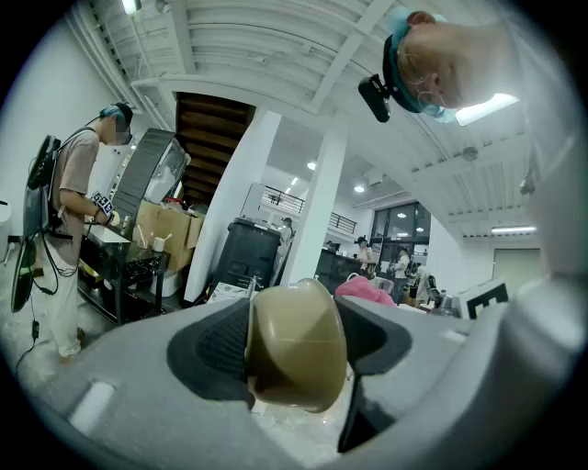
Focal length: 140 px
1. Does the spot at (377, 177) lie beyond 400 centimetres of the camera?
Yes
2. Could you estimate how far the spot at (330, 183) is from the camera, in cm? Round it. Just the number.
126
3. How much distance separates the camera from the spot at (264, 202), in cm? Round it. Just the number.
616
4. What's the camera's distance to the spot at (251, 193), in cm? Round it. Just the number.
259
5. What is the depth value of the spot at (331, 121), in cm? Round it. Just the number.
136
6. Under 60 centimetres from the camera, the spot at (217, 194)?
No
